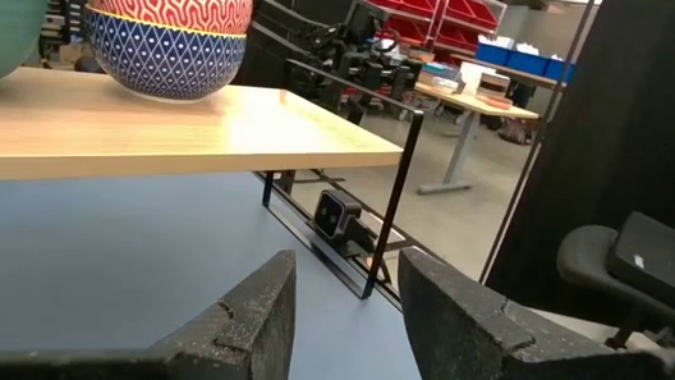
If you measured the dark-blue bowl at (165, 58) with a tape, what would you get along its longest side?

Based on the photo, the length of the dark-blue bowl at (165, 58) is estimated at 4.2 in.

The dark-blue bowl at (165, 58) is how far from the camera?

The z-distance from the camera to the dark-blue bowl at (165, 58) is 12.0 in.

Depth reading at the red bowl at (173, 0)?

The red bowl at (173, 0) has a depth from the camera of 11.2 in.

